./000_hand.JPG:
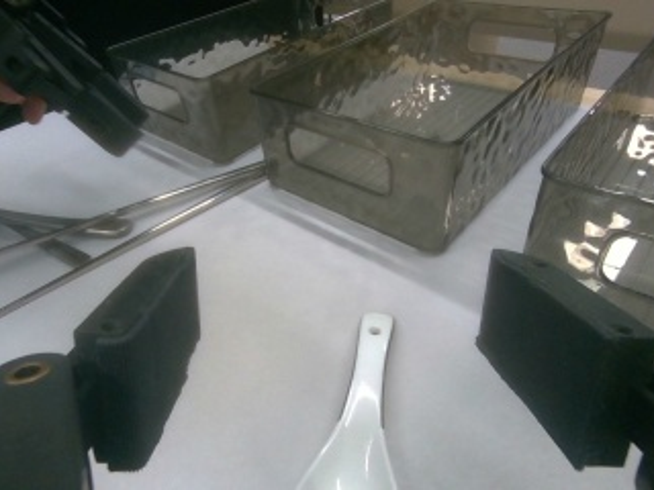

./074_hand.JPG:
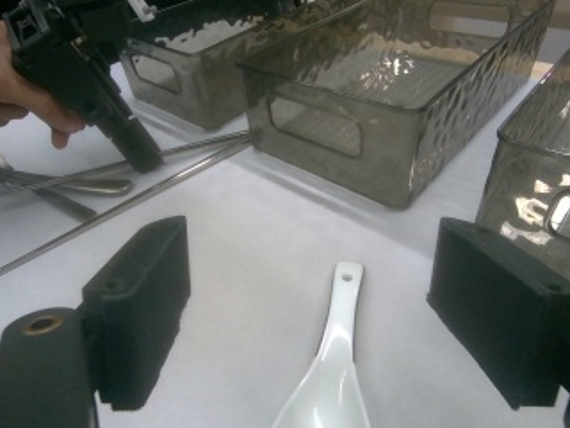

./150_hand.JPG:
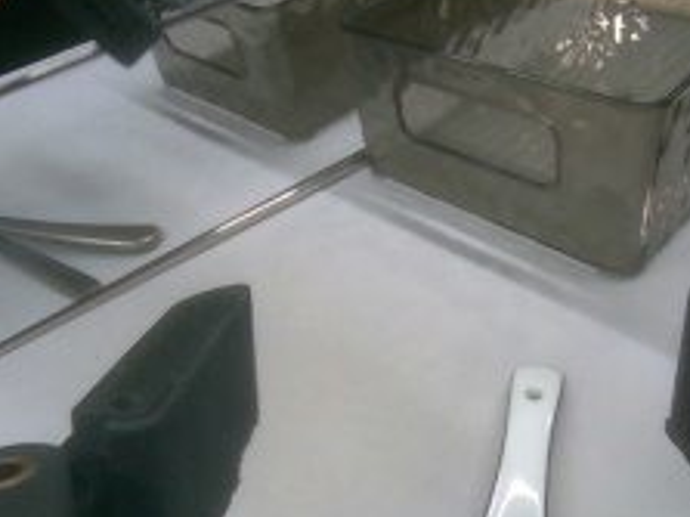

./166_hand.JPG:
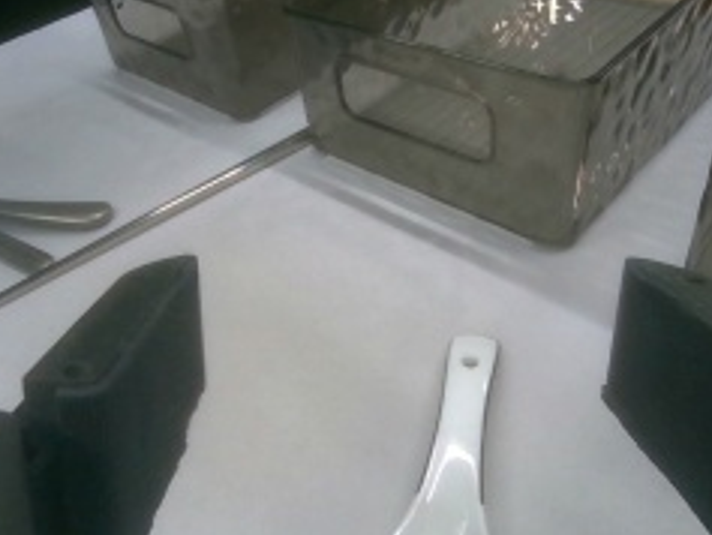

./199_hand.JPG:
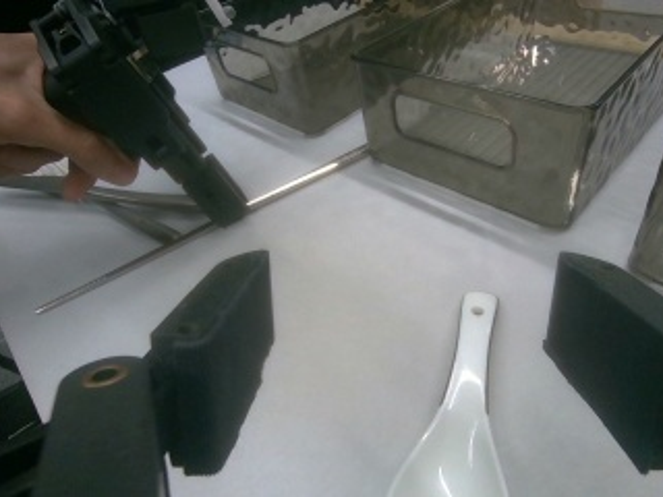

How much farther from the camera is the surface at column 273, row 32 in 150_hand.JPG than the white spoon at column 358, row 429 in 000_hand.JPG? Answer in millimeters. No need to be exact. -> 153 mm
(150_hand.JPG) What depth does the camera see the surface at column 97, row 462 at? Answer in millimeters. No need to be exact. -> 68 mm
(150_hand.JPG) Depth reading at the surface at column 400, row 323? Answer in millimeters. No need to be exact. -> 263 mm
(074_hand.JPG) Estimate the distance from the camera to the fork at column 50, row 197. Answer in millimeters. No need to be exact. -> 316 mm
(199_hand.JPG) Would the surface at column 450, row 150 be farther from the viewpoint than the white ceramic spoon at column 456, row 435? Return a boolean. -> true
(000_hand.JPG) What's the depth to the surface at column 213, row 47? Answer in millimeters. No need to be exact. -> 490 mm
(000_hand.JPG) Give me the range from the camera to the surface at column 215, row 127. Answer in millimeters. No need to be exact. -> 354 mm
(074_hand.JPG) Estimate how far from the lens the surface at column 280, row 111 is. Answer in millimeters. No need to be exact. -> 292 mm
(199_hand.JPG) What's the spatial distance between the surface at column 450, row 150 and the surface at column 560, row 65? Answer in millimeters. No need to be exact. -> 204 mm
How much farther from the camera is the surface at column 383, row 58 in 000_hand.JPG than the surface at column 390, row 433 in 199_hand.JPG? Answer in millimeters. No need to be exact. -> 218 mm
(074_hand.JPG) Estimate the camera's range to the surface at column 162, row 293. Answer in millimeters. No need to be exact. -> 80 mm
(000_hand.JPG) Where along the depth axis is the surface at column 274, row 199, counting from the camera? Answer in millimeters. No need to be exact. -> 334 mm
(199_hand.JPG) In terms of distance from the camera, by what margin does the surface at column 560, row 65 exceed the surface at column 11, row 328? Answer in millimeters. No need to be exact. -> 107 mm
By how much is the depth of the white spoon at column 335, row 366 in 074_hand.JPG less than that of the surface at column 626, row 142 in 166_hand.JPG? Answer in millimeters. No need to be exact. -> 78 mm
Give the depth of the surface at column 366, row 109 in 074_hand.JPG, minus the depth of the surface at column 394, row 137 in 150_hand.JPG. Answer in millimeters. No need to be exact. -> -77 mm
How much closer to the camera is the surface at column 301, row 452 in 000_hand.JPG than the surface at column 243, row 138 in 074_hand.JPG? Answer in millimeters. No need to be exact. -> 170 mm
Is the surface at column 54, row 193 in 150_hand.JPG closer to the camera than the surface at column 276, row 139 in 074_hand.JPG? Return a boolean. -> false
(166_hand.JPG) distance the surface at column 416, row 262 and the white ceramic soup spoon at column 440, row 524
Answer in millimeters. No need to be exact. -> 116 mm
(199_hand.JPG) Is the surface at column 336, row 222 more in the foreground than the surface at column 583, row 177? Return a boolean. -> false
